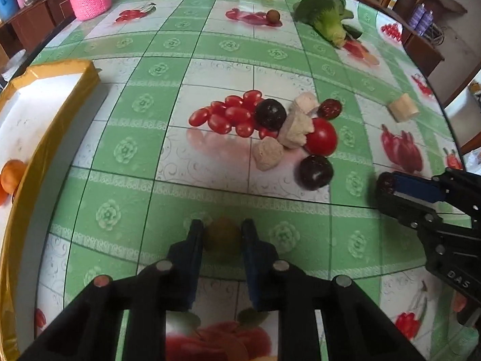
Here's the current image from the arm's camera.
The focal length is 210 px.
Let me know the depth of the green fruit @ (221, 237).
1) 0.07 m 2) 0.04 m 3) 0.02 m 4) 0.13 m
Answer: 4
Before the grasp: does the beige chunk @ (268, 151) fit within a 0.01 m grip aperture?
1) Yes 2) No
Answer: 2
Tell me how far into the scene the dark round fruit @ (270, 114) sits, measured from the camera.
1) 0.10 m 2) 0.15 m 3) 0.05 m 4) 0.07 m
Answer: 2
